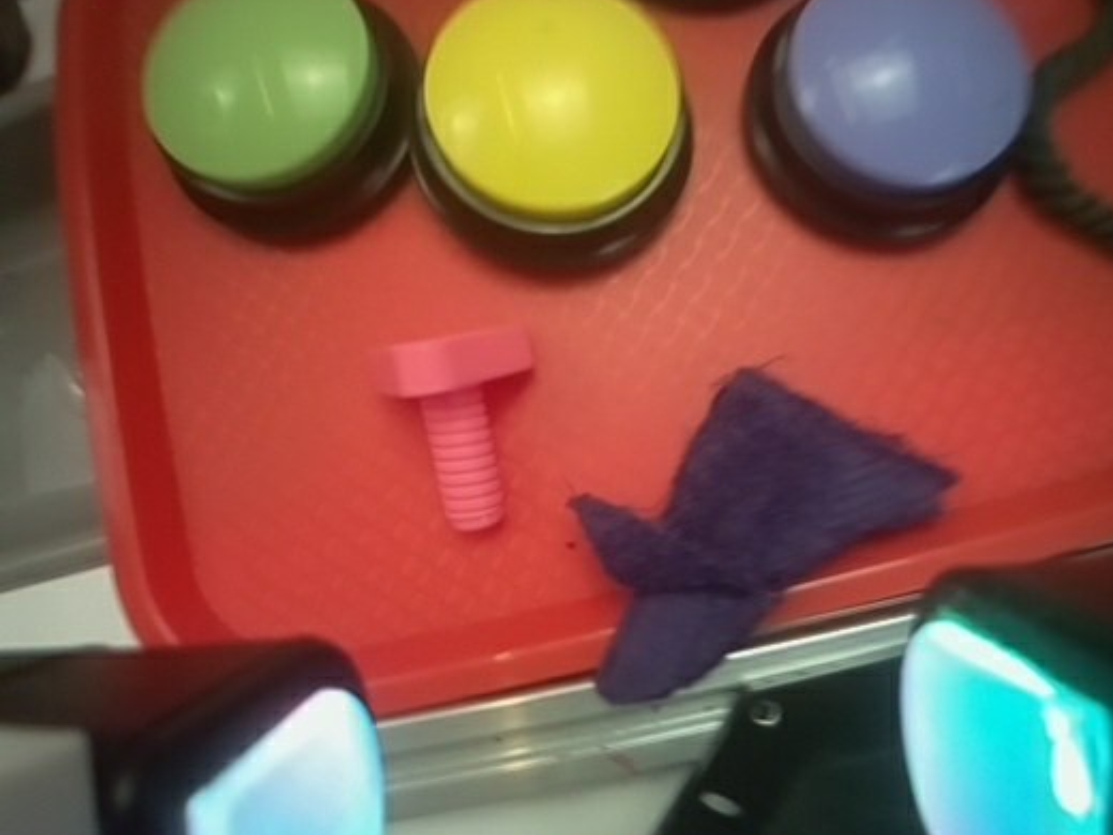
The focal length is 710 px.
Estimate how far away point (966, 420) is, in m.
0.224
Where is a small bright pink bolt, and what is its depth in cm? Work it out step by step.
Pixel: (439, 371)
Edge pixels: (448, 337), (480, 530)
Apparent span = √((480 - 448)² + (530 - 337)²) = 196 px
Real span ≈ 5.8 cm
Depth = focal length × real span / apparent span = 710 × 5.8 / 196 = 21.0 cm
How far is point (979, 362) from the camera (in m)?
0.225
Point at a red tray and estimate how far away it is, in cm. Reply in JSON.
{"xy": [1105, 399], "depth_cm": 22.5}
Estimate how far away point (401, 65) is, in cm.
21.6
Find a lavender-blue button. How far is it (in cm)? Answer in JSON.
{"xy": [906, 65], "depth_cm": 19.9}
